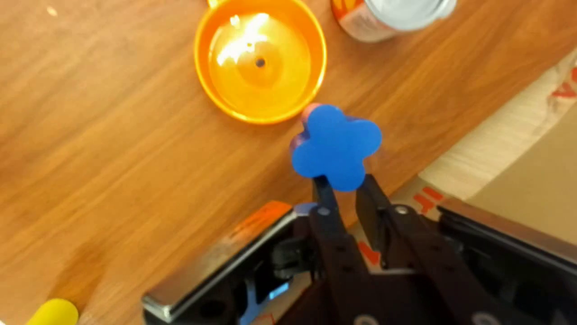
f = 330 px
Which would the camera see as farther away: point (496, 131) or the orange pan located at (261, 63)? Point (496, 131) is deeper.
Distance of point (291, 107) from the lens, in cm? Its depth is about 25.5 cm.
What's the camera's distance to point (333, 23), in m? Roughly 0.256 m.
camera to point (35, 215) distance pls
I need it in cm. The depth is 25.0 cm.
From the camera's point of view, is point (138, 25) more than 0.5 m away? No.
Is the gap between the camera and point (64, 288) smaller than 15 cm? No.
